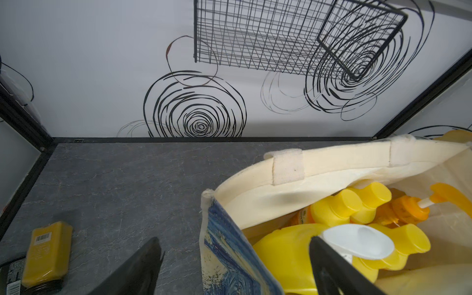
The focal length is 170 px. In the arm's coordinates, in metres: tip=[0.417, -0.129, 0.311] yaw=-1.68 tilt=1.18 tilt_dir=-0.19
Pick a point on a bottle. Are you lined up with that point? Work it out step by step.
Bottle: pixel (374, 195)
Going straight down, the gripper lands at: (204, 281)
Gap right in the picture ≈ 0.203 m
Gap up in the picture ≈ 0.075 m
Picture right, in the arm's axes = (cos(yaw), sin(yaw)) = (cos(-1.68), sin(-1.68)) = (-0.109, -0.994)
Picture up, in the arm's axes = (-sin(yaw), cos(yaw)) = (0.994, -0.109)
Move = gap right × picture right + gap up × picture up = 0.203 × (-0.109, -0.994) + 0.075 × (0.994, -0.109) = (0.052, -0.210) m
Goal = tip + move = (0.417, -0.129) + (0.052, -0.210) = (0.469, -0.339) m
Length of the move = √(0.052² + (-0.210)²) = 0.216 m
Lined up (within 0.02 m)? 0.216 ≥ 0.02, so no
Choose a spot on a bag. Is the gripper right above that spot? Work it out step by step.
Bag: pixel (254, 202)
Going straight down, the gripper lands at: (204, 281)
Gap right in the picture ≈ 0.035 m
Gap up in the picture ≈ 0.053 m
Picture right, in the arm's axes = (cos(yaw), sin(yaw)) = (cos(-1.68), sin(-1.68)) = (-0.109, -0.994)
Picture up, in the arm's axes = (-sin(yaw), cos(yaw)) = (0.994, -0.109)
Move = gap right × picture right + gap up × picture up = 0.035 × (-0.109, -0.994) + 0.053 × (0.994, -0.109) = (0.049, -0.041) m
Goal = tip + move = (0.417, -0.129) + (0.049, -0.041) = (0.466, -0.170) m
Length of the move = √(0.049² + (-0.041)²) = 0.064 m
Lined up (within 0.02 m)? 0.064 ≥ 0.02, so no
